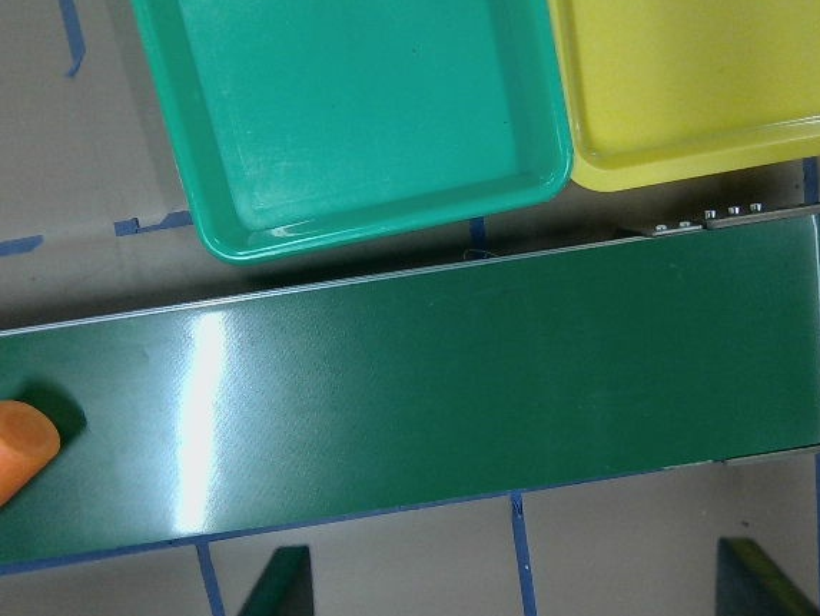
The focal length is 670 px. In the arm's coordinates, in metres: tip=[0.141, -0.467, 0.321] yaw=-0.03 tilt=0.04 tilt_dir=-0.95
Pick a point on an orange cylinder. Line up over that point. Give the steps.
Orange cylinder: at (30, 439)
Going straight down, the gripper lands at: (471, 352)
Error right in the picture ≈ -0.266 m
Error up in the picture ≈ -0.043 m
Picture right, in the arm's axes = (cos(yaw), sin(yaw)) = (cos(-0.03), sin(-0.03)) = (1.000, -0.030)
Picture up, in the arm's axes = (-sin(yaw), cos(yaw)) = (0.030, 1.000)
Move = error right × picture right + error up × picture up = -0.266 × (1.000, -0.030) + (-0.043) × (0.030, 1.000) = (-0.267, -0.035) m
Target = tip + move = (0.141, -0.467) + (-0.267, -0.035) = (-0.126, -0.502) m
Distance to move = √((-0.267)² + (-0.035)²) = 0.269 m
Lined up to begin with (within 0.02 m)? 0.269 ≥ 0.02, so no
